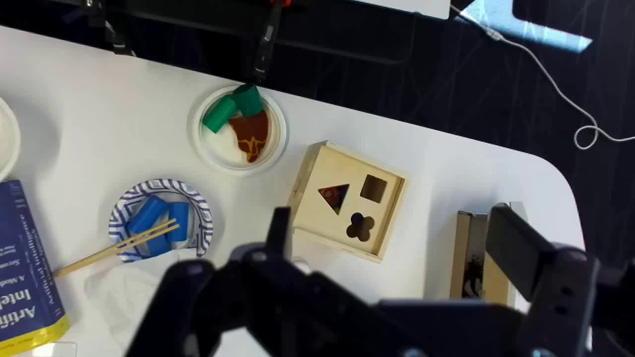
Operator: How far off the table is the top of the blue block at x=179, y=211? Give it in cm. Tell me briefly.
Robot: The top of the blue block at x=179, y=211 is 1.6 centimeters above the table.
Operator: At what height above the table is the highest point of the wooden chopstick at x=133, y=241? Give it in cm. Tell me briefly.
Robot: The top of the wooden chopstick at x=133, y=241 is 2.1 centimeters above the table.
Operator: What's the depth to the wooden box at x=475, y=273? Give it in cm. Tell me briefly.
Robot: From the lens, the wooden box at x=475, y=273 is about 68.8 centimeters away.
